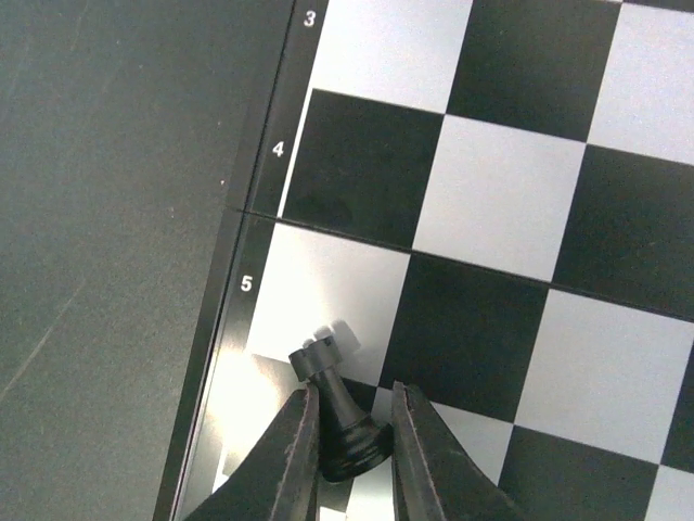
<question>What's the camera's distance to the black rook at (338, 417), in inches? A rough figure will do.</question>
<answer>3</answer>
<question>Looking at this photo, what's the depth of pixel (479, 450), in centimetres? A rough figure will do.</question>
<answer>10</answer>
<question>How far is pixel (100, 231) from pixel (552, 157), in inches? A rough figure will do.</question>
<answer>5</answer>
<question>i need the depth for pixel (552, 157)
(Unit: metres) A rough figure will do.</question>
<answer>0.09</answer>
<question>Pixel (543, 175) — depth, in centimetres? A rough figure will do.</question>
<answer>9</answer>
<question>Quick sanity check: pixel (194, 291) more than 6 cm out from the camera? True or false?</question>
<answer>True</answer>
